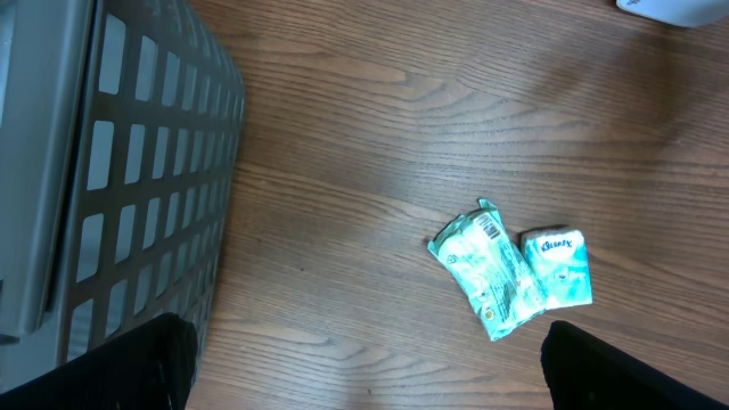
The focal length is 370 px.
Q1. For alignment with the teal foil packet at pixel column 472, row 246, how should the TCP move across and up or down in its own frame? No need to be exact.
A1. It's 0.10 metres right and 0.12 metres down.

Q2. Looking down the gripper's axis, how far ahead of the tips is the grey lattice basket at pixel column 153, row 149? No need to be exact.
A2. The grey lattice basket at pixel column 153, row 149: 0.10 metres.

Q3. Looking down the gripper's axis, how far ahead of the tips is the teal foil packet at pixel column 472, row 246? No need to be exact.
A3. The teal foil packet at pixel column 472, row 246: 0.23 metres.

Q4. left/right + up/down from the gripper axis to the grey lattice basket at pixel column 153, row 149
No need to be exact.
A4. Go 0.10 metres left and 0.02 metres up.

